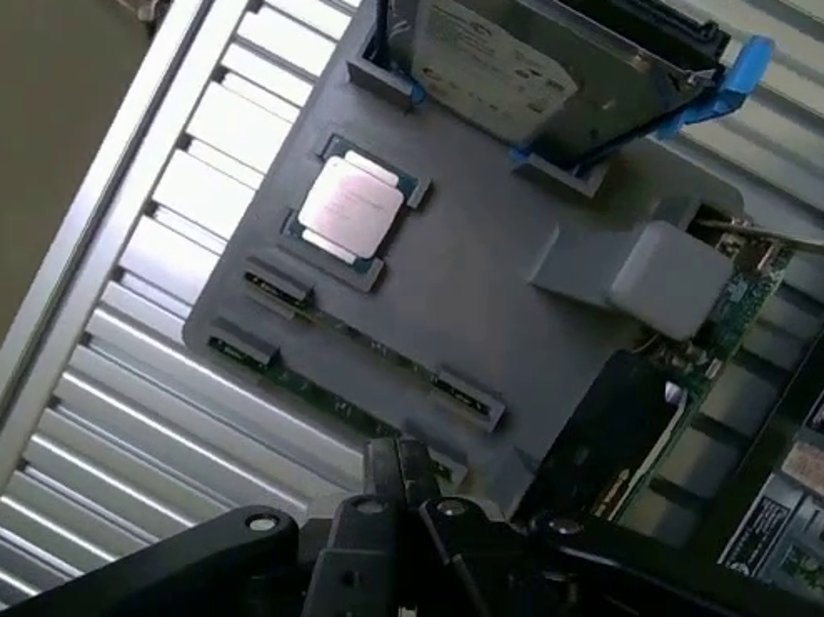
> To drag a cursor across this photo from the square processor to the hard drive, which way would you move the mouse, right or left?
right
> If the square processor tows the hard drive behind it, which way is the pair heading in the image, right or left?
left
> After mirroring the image left-to-right, which would appear higher, the hard drive or the square processor?
the hard drive
